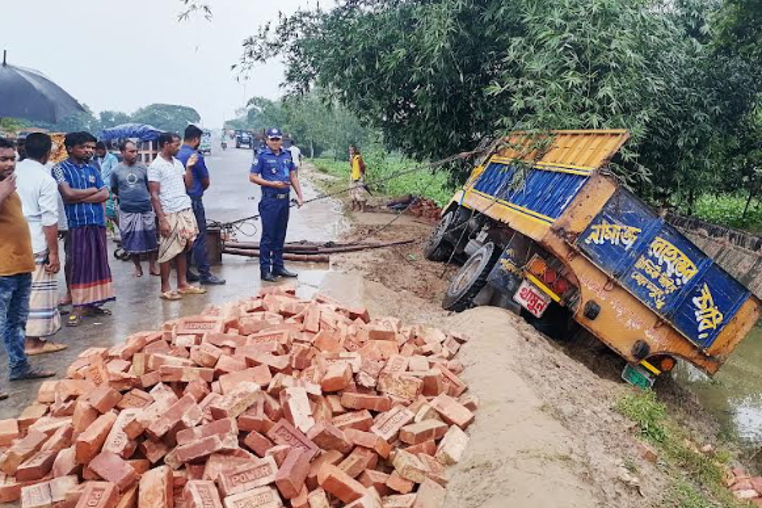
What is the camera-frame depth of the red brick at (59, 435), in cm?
339.5
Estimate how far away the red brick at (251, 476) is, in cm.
309.0
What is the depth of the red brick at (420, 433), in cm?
358.6
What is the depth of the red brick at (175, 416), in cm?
328.9
